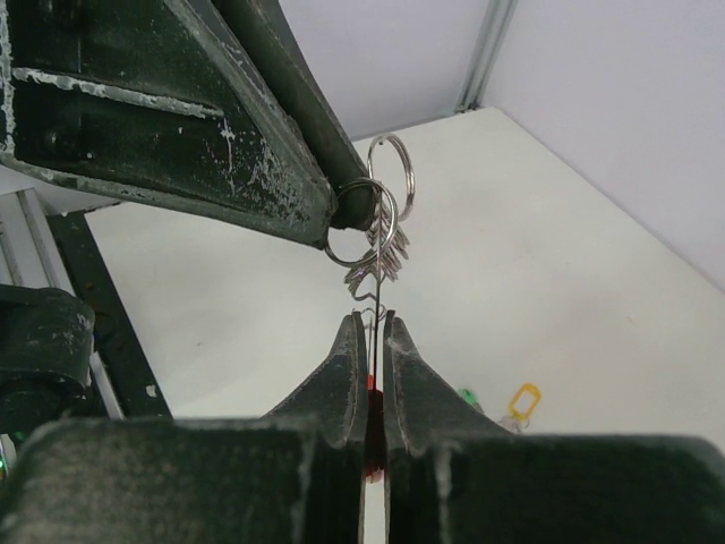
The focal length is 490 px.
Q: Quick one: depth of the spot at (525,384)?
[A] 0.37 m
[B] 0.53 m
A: B
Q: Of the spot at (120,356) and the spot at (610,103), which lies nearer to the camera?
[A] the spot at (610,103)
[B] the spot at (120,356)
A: B
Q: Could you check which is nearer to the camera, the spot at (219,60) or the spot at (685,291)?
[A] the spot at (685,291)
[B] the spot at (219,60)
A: B
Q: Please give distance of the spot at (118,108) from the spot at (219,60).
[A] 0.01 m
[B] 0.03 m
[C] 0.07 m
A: B
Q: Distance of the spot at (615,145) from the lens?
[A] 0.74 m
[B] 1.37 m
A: A
